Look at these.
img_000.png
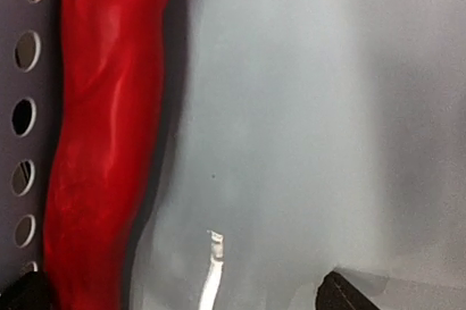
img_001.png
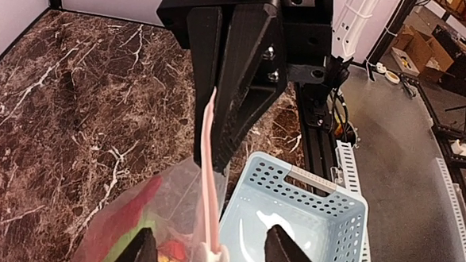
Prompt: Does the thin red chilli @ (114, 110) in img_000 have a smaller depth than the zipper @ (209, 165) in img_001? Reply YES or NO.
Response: YES.

